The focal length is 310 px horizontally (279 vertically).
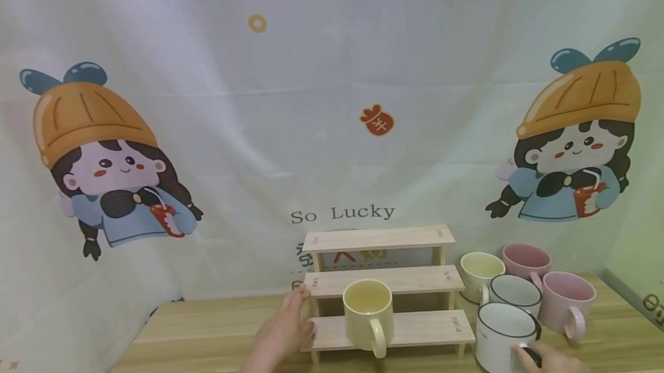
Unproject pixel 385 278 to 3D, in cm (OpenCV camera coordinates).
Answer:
(10.4, 19.8, 58.4)

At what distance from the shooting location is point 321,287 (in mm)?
583

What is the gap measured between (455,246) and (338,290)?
0.917ft

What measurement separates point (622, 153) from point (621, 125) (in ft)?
0.20

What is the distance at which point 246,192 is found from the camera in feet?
1.97

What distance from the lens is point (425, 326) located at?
531 millimetres

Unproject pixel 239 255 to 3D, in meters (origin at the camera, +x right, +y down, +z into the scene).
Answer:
(-0.198, 0.165, 0.683)

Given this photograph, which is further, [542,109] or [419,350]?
[419,350]

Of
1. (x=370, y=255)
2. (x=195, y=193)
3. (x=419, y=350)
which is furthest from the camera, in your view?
(x=370, y=255)

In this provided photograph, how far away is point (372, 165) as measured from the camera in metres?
0.57

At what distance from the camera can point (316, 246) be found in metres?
0.61

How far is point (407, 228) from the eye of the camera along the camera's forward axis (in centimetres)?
62.8

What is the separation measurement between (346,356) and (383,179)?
364 mm

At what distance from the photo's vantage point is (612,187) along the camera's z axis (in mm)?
555

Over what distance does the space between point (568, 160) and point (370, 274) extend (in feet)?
1.45

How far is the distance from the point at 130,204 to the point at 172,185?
0.11 meters

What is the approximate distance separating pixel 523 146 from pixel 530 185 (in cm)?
9.6

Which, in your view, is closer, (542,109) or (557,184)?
(542,109)

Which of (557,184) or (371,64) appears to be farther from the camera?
(557,184)

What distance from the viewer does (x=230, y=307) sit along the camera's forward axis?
720 mm

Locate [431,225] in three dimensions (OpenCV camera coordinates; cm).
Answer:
(20.9, 9.0, 62.7)

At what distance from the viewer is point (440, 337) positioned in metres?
0.51

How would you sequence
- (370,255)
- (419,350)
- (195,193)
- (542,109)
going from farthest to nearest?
(370,255) > (195,193) > (419,350) > (542,109)
